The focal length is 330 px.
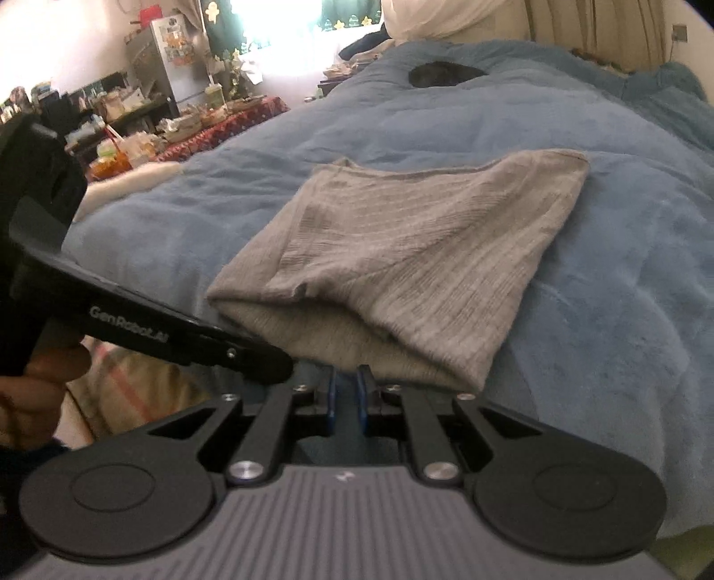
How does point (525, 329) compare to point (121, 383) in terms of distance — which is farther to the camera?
point (121, 383)

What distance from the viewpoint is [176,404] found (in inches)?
8.58

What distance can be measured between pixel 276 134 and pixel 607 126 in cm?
57.9

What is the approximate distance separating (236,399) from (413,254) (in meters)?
0.135

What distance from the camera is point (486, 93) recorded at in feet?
1.996

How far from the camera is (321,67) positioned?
1.933 meters

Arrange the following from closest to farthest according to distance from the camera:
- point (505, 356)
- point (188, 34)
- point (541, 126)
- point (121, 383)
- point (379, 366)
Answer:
point (505, 356) < point (379, 366) < point (121, 383) < point (541, 126) < point (188, 34)

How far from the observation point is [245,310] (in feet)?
0.661

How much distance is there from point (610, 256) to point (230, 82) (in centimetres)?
304.4

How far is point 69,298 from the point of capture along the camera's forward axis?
0.318ft

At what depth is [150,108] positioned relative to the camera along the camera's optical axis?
6.837 ft

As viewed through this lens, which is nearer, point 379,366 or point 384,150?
point 379,366

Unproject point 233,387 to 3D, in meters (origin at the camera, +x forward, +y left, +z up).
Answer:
(0.180, 0.064, -0.056)

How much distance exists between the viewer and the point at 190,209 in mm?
365

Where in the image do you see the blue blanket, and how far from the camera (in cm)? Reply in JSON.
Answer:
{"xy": [603, 277], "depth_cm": 14.6}

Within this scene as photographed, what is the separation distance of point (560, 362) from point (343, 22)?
2.276 meters

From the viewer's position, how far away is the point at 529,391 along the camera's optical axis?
125 mm

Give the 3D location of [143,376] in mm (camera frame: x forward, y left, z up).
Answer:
(232, 166, -70)
